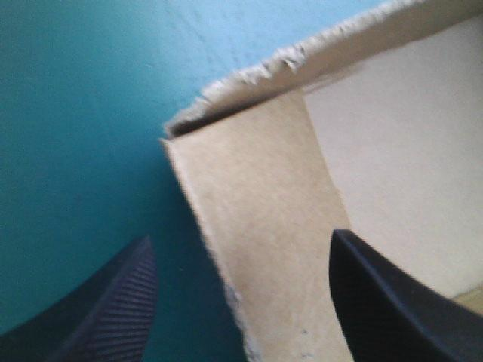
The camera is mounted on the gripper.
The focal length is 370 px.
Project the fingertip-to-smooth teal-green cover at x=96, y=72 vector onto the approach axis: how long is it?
5.0 inches
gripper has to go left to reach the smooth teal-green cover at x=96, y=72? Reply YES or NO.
YES
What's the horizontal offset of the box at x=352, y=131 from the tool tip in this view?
right by 2.9 inches
